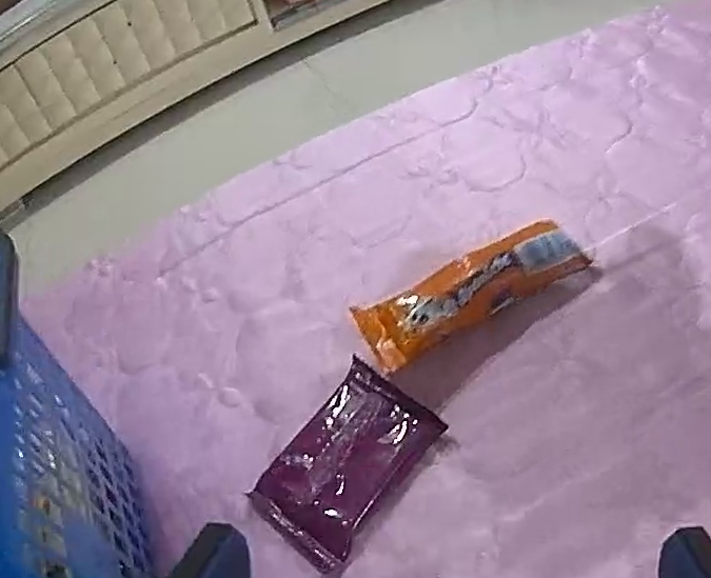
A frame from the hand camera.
distance from camera to the surface at (460, 199)? 0.346 m.
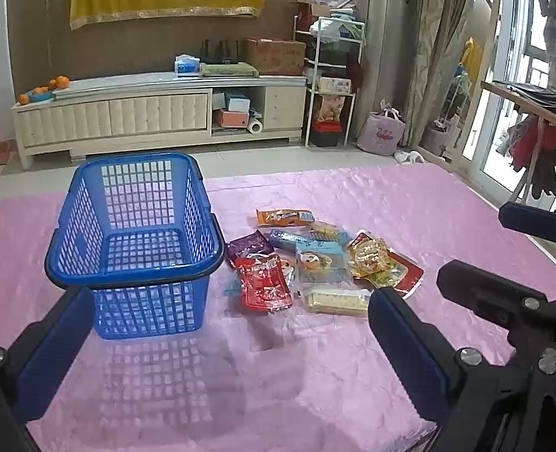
distance from camera to the surface at (149, 201)? 0.485 m.
